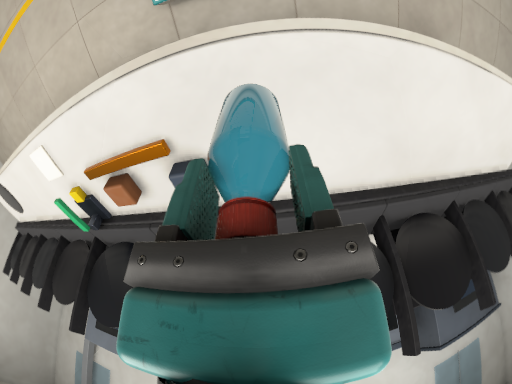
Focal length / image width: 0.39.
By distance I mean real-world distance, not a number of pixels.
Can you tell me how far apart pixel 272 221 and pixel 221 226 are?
0.023 m

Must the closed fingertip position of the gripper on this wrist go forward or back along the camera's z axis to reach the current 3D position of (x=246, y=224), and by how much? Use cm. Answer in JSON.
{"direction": "back", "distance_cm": 4.8}

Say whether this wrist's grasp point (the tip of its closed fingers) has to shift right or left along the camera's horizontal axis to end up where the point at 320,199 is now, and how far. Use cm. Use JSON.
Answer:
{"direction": "right", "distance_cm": 3.2}

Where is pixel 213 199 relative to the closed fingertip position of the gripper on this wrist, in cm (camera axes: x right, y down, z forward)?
(-2.5, 1.7, 0.0)

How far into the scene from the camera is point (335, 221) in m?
0.073

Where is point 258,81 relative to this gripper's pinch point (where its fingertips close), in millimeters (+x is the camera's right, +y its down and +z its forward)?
(8, -170, 161)

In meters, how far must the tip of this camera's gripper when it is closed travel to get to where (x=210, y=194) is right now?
0.029

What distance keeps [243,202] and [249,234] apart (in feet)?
0.060

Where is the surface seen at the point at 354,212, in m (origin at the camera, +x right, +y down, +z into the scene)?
(0.255, 0.053, 0.469)

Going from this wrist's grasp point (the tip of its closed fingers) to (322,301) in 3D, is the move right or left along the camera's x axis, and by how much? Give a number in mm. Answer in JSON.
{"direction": "right", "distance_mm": 23}

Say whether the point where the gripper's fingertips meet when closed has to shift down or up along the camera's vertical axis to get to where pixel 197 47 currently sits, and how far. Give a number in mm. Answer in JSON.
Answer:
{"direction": "up", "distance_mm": 214}

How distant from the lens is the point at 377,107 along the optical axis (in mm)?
314

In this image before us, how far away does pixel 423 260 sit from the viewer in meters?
0.394

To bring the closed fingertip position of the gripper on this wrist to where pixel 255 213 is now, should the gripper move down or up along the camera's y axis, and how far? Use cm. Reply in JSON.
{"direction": "down", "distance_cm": 2.2}

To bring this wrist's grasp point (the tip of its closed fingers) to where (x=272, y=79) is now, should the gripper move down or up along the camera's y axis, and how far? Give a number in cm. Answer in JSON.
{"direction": "up", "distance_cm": 17.3}

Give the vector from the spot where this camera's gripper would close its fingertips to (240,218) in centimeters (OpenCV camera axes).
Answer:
(-0.3, 2.4, -4.6)

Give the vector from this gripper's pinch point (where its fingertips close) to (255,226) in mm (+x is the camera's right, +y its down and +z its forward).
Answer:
(4, 27, -49)

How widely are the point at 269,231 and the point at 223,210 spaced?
2.4 centimetres

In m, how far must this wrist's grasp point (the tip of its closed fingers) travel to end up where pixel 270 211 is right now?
0.044

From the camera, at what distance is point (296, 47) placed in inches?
9.68
